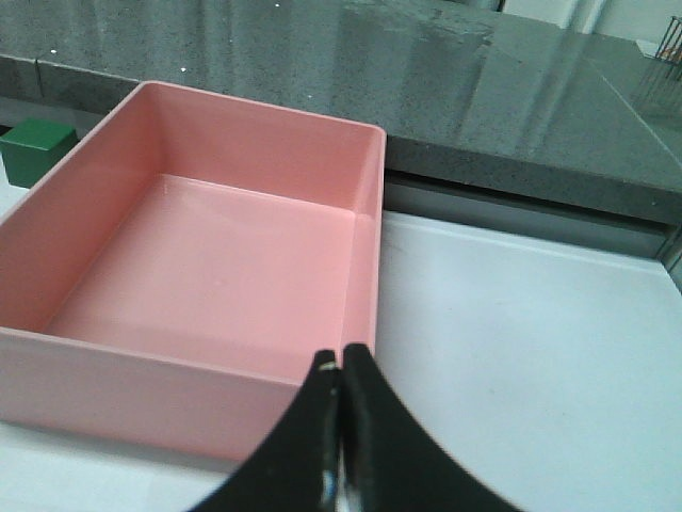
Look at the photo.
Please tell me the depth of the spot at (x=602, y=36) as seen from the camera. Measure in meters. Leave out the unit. 1.04
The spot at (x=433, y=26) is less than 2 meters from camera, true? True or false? true
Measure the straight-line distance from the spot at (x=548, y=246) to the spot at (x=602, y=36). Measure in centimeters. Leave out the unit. 66
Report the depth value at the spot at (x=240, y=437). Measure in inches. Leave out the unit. 12
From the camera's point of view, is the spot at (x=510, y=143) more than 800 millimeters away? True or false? false
